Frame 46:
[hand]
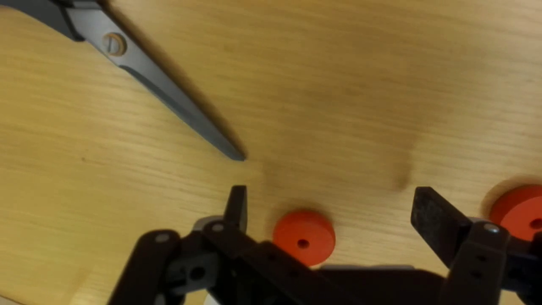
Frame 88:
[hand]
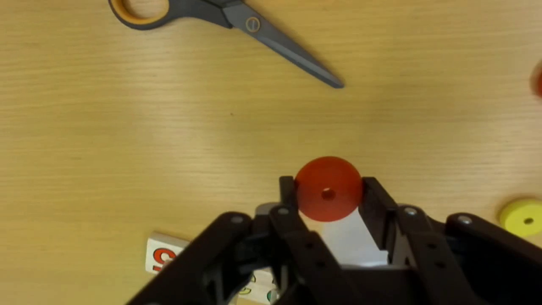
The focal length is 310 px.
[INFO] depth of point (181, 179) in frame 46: 18.1 cm
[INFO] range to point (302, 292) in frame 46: 7.7 cm
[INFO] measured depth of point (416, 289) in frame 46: 8.8 cm
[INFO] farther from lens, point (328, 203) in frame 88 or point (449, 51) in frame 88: Point (449, 51) in frame 88
